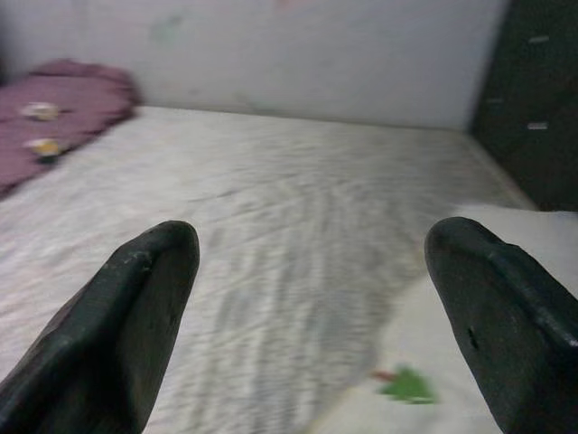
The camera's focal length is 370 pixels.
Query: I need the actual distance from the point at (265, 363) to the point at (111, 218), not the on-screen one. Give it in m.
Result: 0.477
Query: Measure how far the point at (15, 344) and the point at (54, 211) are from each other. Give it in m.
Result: 0.362
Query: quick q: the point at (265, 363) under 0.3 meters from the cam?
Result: no
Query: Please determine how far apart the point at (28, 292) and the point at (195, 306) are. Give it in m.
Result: 0.267
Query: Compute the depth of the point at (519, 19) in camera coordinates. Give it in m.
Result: 1.002
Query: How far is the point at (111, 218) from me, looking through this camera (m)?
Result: 0.765
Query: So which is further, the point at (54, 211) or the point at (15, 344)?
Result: point at (54, 211)
